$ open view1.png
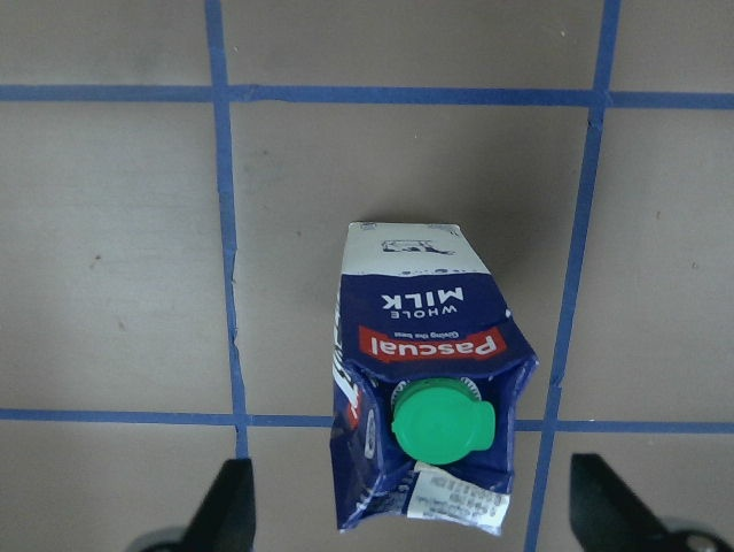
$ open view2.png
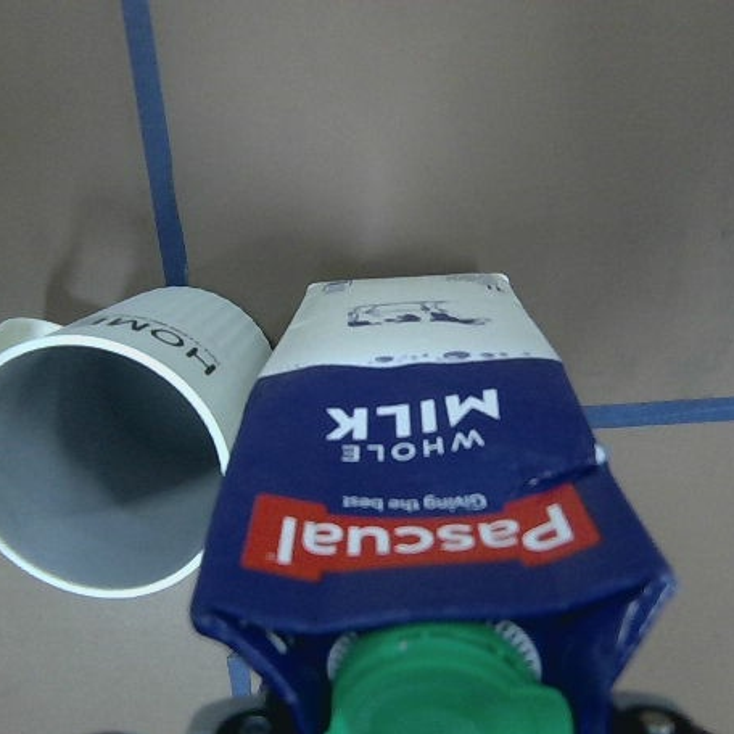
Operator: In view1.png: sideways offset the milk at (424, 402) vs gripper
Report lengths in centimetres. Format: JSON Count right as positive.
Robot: {"right_cm": 0.7}
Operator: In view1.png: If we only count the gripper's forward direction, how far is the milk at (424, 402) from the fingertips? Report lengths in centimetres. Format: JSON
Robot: {"value_cm": 2.6}
